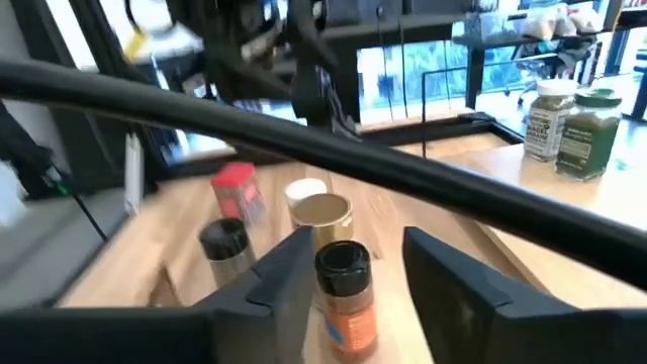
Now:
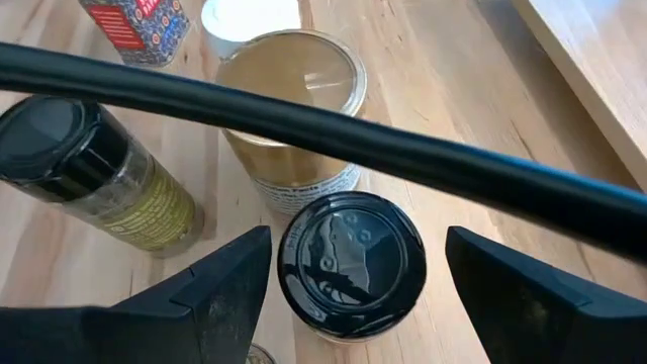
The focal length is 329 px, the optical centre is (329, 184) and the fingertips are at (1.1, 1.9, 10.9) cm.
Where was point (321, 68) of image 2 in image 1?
[333, 205]
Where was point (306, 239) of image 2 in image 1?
[326, 251]
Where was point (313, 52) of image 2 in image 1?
[330, 200]
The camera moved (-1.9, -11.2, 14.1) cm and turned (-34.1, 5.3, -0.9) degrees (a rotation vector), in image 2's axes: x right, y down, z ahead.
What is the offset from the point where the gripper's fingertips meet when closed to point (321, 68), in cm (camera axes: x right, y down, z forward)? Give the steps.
Same point in image 1: (333, 205)
Lens distortion: small
With the camera's turn undone = (333, 205) rotated by (34.1, -5.3, 0.9) degrees = (301, -10)
Parallax in y = -10 − 68 = -78 px
Pixels from centre = -10 − 184 = -194 px
Depth = (focal length × move down − pixels from centre × move ahead) ÷ parallax = (329 × (-11.2) − (-194) × 14.1) ÷ (-78) = (-3684.8 − (-2735.4)) ÷ (-78) = -949.4 ÷ (-78) = 12.2 cm
Right of the camera = (x − centre x) × depth ÷ focal length = (321 − 329) × 12.2 ÷ 329 = -0.3 cm
Down from the camera = (y − centre y) × depth ÷ focal length = (68 − 184) × 12.2 ÷ 329 = -4.3 cm
Offset = (right, down, depth) − fingertips = (-0.3, -4.3, 12.2) − (1.1, 1.9, 10.9) = (-1.4, -6.2, 1.3) cm
Between the fingers? no
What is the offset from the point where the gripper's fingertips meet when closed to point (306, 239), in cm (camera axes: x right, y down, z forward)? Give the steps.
Same point in image 1: (326, 251)
Lens distortion: small
With the camera's turn undone = (326, 251) rotated by (34.1, -5.3, 0.9) degrees = (294, 46)
Parallax in y = 46 − 239 = -193 px
Pixels from centre = 46 − 184 = -138 px
Depth = (focal length × move down − pixels from centre × move ahead) ÷ parallax = (329 × (-11.2) − (-138) × 14.1) ÷ (-193) = (-3684.8 − (-1945.8)) ÷ (-193) = -1739 ÷ (-193) = 9.0 cm
Right of the camera = (x − centre x) × depth ÷ focal length = (306 − 329) × 9.0 ÷ 329 = -0.6 cm
Down from the camera = (y − centre y) × depth ÷ focal length = (239 − 184) × 9.0 ÷ 329 = 1.5 cm
Offset = (right, down, depth) − fingertips = (-0.6, 1.5, 9.0) − (1.1, 1.9, 10.9) = (-1.7, -0.4, -1.9) cm
Between the fingers? maybe
